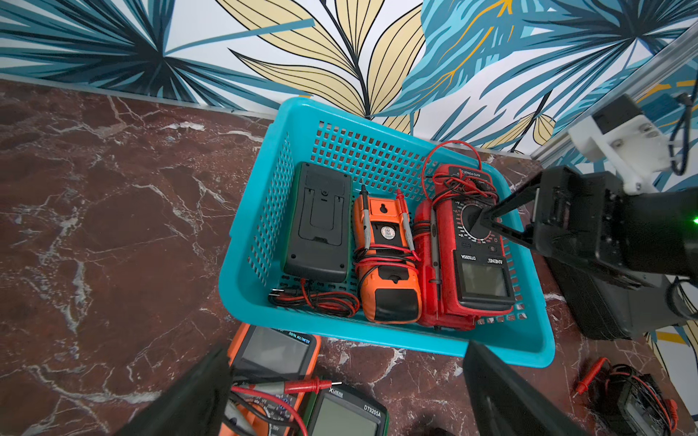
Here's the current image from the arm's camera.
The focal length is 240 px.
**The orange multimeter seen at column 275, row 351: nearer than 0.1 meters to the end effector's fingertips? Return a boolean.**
false

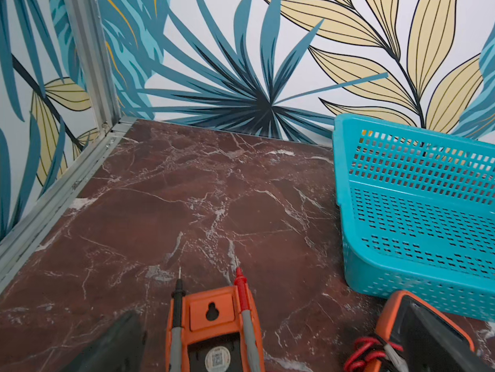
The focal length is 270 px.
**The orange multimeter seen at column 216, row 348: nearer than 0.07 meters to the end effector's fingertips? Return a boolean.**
false

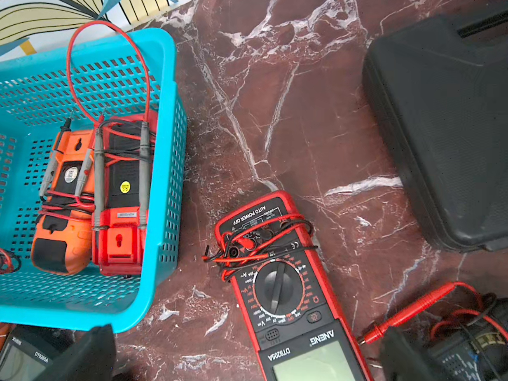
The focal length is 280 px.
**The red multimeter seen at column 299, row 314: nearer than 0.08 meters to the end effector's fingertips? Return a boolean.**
false

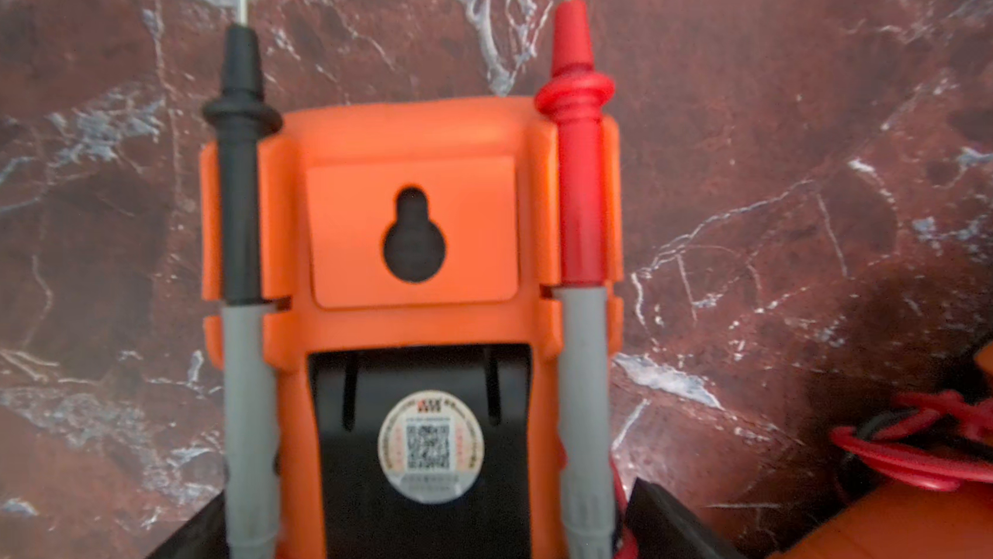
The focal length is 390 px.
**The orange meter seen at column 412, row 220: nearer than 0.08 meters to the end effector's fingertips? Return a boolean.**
true

